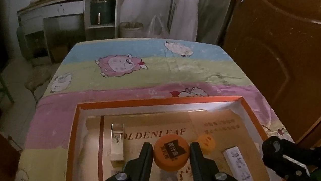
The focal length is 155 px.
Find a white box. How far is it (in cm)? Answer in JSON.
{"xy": [238, 163], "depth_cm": 20.3}
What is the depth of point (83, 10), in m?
1.097
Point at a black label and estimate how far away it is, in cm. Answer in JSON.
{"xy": [170, 152], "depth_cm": 11.5}
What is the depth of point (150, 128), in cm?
24.0
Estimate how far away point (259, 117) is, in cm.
30.5
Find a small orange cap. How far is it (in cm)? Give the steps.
Position in the image: (206, 144)
Edges: (202, 134), (211, 152)
Size in the image = sqrt((211 - 202)**2 + (152 - 134)**2) = 20 px
Real size ~ 3.0 cm
Depth = focal length * real size / size in the image = 155 * 3.0 / 20 = 23.2 cm
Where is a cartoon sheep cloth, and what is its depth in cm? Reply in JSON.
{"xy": [122, 63], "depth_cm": 36.3}
